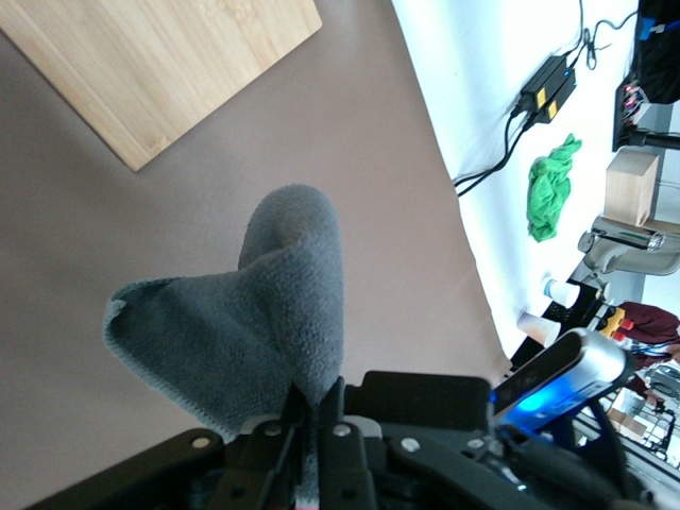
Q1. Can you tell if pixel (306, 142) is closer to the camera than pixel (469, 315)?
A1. yes

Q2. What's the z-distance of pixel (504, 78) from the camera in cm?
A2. 69.8

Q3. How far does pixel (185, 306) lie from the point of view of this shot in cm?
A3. 16.8

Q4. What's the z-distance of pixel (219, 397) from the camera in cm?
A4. 16.0

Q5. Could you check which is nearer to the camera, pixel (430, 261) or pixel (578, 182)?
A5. pixel (430, 261)

